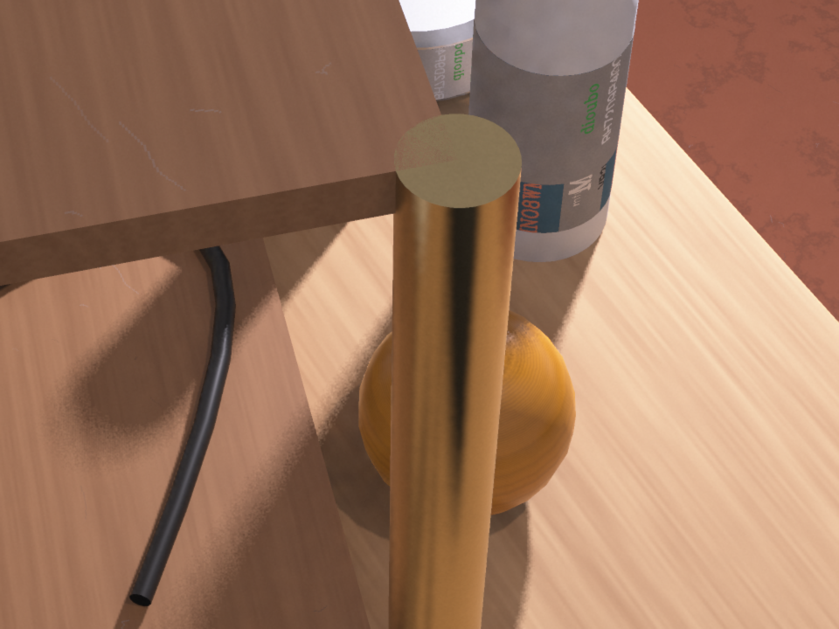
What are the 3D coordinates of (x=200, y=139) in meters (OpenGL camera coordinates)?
(-0.035, 0.028, -0.312)

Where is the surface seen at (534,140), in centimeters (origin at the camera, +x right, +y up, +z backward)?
(3.6, 5.4, -60.3)

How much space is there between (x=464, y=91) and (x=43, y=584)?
24.0 cm

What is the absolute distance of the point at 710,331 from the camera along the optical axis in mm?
632

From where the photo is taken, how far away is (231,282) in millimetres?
619

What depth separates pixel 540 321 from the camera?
24.93 inches

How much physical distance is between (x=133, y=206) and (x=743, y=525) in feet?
1.073

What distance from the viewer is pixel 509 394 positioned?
546 mm

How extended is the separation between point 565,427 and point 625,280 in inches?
3.91

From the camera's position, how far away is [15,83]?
0.319m

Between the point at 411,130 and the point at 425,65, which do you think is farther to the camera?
the point at 425,65

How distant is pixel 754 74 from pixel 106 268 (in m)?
1.267

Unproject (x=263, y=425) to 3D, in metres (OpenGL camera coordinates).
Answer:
(-0.048, -0.034, -0.591)

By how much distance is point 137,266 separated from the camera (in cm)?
62.9

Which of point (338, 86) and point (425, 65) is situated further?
point (425, 65)

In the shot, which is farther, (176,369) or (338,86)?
(176,369)

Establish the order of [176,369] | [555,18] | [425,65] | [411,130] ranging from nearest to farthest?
[411,130] < [555,18] < [176,369] < [425,65]

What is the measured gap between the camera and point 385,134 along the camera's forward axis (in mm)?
314

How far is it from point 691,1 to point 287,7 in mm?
1583

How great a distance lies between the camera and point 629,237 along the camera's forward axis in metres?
0.656

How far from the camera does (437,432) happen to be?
1.158ft

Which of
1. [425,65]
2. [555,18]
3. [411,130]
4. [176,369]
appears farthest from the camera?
[425,65]

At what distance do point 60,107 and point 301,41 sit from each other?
0.042m
